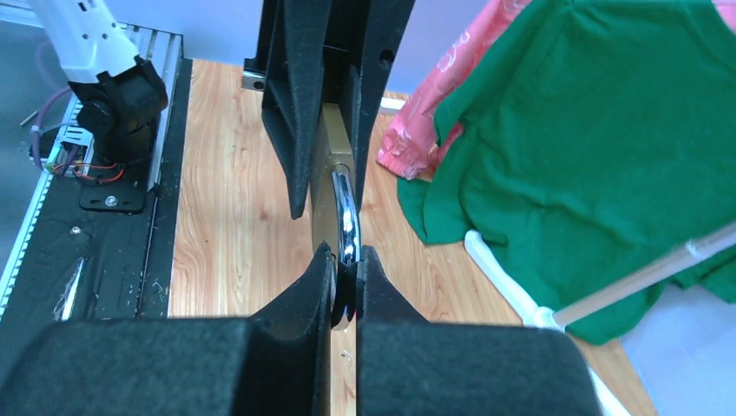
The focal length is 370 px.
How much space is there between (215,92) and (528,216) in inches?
22.04

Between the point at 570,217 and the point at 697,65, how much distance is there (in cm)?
23.8

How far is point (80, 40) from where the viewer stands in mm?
370

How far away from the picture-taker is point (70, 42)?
36.8cm

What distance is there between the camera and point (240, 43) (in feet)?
2.394

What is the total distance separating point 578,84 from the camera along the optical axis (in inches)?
17.34

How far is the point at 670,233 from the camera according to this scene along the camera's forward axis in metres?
0.486

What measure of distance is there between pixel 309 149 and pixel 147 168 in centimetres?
43.7

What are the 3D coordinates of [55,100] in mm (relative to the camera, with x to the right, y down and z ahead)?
(-440, -150, 527)

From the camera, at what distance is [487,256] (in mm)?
612

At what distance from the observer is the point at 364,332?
3.4 centimetres

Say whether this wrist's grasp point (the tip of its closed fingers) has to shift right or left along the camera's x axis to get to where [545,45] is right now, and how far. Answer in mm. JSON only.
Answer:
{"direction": "right", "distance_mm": 214}

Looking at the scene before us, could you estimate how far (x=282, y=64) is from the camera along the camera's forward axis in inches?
7.53

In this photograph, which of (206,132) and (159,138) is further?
(206,132)

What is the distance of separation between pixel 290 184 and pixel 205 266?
0.342 m

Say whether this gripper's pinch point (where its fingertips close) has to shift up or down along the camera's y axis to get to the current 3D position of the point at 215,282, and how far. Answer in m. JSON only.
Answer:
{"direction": "down", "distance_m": 0.075}

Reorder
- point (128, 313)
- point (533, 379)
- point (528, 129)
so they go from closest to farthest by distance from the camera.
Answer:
1. point (533, 379)
2. point (128, 313)
3. point (528, 129)

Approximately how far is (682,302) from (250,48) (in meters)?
0.868

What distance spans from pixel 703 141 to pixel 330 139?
0.488m

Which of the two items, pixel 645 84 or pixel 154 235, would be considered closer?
pixel 645 84

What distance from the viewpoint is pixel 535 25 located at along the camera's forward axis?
0.420m

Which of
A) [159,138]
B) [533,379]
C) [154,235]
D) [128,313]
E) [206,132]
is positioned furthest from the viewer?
[206,132]

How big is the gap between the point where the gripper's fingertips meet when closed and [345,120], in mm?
64

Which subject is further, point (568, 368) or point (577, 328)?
point (577, 328)

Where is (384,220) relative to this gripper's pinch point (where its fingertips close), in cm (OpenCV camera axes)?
(3.9, 0.4, 45.6)

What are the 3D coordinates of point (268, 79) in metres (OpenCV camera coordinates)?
(-0.051, -0.067, 0.198)

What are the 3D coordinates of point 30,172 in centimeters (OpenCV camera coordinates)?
(-41.5, -4.2, 46.0)
